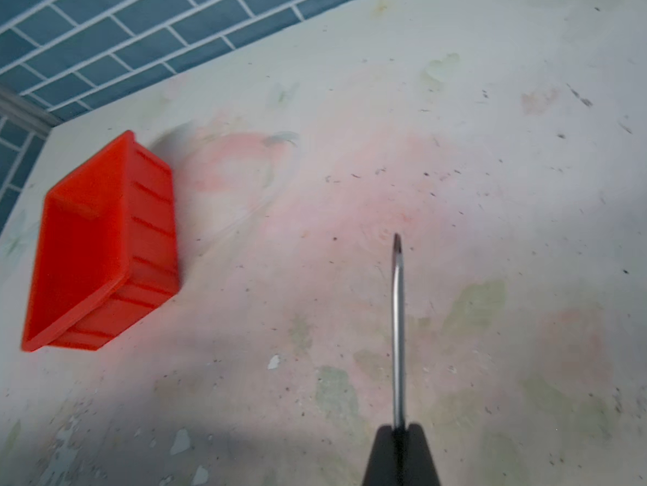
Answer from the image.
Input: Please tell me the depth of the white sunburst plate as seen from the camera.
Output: I can't tell, because I don't see any white sunburst plate.
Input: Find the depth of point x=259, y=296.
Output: approximately 13.9 in
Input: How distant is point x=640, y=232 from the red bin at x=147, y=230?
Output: approximately 16.9 in
